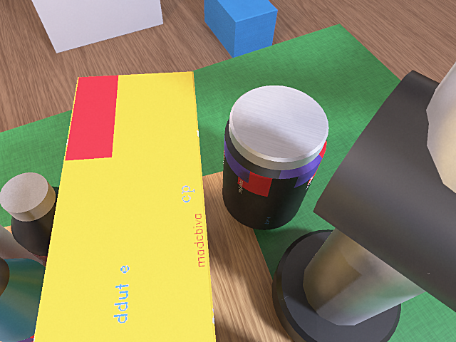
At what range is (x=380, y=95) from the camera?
1.517 feet

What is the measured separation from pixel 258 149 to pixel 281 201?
66 mm

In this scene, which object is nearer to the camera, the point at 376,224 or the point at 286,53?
the point at 376,224

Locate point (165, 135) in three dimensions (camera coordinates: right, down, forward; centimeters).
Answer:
(-2.9, -1.7, 16.3)

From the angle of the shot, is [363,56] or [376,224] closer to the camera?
[376,224]

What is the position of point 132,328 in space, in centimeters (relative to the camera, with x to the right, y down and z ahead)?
(-3.3, 5.4, 11.8)

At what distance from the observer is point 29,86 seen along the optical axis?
154.3cm

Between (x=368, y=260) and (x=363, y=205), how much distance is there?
54mm

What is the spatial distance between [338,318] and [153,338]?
188 millimetres

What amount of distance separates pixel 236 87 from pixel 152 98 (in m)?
0.299

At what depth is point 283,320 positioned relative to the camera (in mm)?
292

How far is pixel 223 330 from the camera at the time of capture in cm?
30.2

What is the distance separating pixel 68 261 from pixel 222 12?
1.645 meters

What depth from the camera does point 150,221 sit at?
140 mm

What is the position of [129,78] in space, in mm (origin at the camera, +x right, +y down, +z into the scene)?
(-52, -49, 182)

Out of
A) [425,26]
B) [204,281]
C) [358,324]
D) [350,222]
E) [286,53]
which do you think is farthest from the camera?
[425,26]

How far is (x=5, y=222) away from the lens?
0.349m

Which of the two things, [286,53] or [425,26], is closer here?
[286,53]

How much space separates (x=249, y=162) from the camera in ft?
0.870

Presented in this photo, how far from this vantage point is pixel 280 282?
292mm

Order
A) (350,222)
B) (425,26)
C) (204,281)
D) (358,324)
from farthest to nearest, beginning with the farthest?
(425,26), (358,324), (350,222), (204,281)

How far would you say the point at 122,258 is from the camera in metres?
0.131

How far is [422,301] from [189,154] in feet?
0.941
